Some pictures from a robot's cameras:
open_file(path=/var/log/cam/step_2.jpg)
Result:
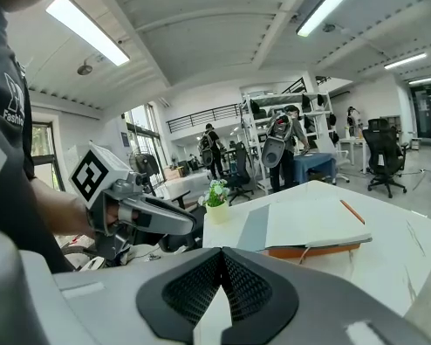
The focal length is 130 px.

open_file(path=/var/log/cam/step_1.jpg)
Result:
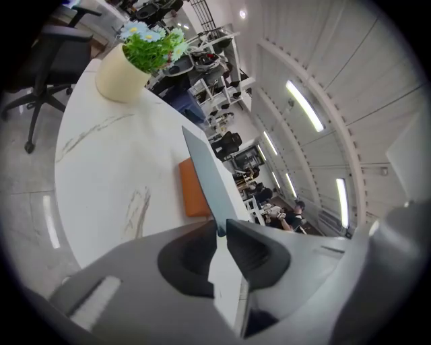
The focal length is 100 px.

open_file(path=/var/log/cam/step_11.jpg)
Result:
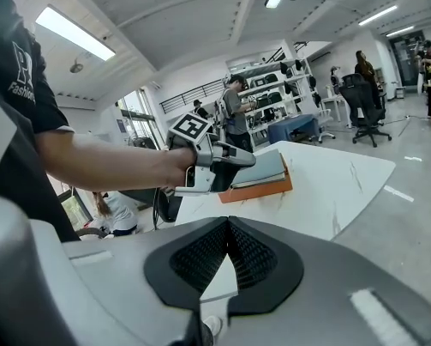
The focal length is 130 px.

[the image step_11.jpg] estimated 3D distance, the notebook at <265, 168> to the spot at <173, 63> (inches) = 126.6
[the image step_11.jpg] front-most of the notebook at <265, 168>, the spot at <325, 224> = spot at <325, 224>
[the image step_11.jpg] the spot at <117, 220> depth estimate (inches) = 63.1
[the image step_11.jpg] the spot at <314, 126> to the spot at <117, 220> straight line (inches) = 133.0
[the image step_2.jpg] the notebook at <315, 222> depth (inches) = 9.7
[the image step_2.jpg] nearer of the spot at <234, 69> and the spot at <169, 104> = spot at <234, 69>
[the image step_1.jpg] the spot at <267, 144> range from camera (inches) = 180.1
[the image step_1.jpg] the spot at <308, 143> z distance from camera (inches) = 90.2
